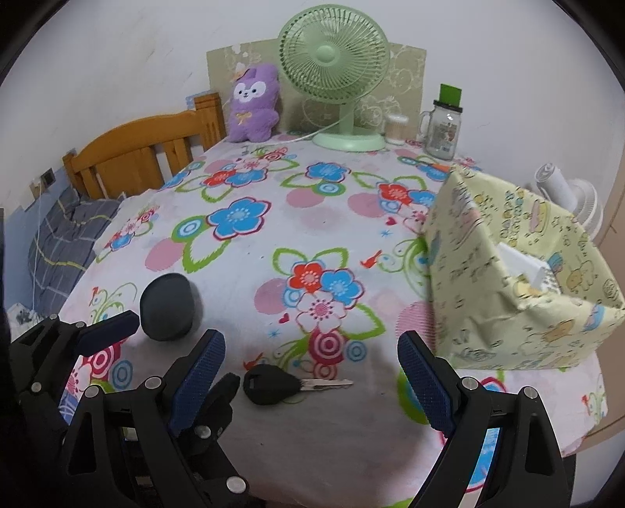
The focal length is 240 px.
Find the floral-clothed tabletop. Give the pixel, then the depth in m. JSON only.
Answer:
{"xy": [273, 242], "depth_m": 0.258}

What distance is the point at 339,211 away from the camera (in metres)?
0.30

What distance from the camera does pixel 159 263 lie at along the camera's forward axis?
0.786ft

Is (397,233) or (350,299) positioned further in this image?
(397,233)

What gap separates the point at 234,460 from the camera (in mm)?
113

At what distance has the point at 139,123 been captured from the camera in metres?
0.55

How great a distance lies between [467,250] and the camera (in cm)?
13.2

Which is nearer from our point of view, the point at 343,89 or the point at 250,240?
the point at 250,240

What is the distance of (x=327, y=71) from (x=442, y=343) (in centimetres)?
44.2

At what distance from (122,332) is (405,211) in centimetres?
33.2

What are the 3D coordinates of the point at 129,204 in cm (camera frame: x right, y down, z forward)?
(-47.5, -16.5, 48.7)

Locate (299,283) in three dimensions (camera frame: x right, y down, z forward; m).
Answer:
(-0.010, 0.014, 0.217)

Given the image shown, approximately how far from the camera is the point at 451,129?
407 millimetres

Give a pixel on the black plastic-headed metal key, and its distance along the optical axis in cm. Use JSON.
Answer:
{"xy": [286, 385], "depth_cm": 14.7}

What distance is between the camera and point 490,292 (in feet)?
0.33

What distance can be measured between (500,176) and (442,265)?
0.71 meters

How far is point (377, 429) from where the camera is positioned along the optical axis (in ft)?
0.42

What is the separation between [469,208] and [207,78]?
74.0 centimetres

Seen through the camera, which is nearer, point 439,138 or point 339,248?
point 339,248
